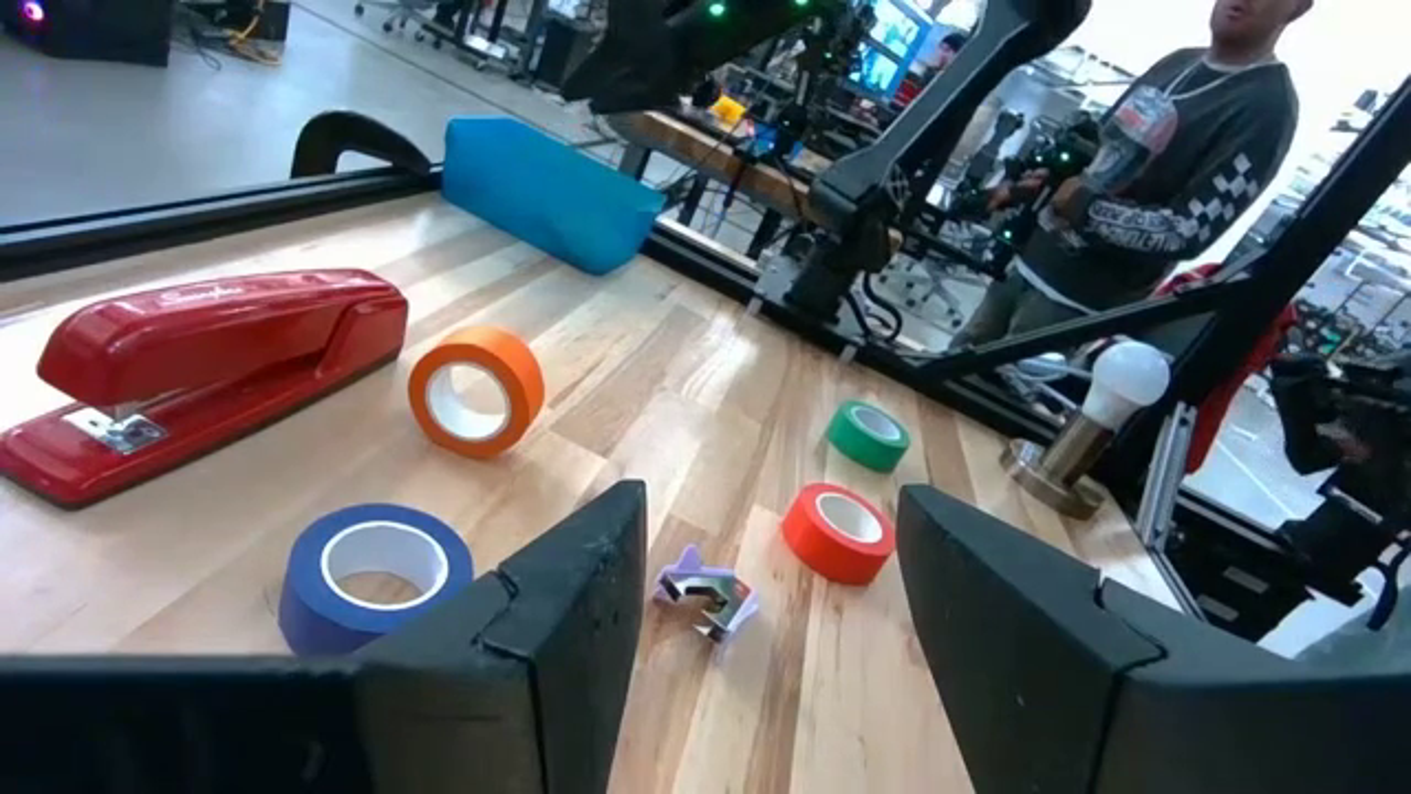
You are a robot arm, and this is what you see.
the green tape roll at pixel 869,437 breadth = 61 mm.
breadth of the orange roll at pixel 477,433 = 67 mm.
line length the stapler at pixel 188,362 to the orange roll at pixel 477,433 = 127 mm.
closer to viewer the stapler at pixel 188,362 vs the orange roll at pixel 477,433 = The stapler.
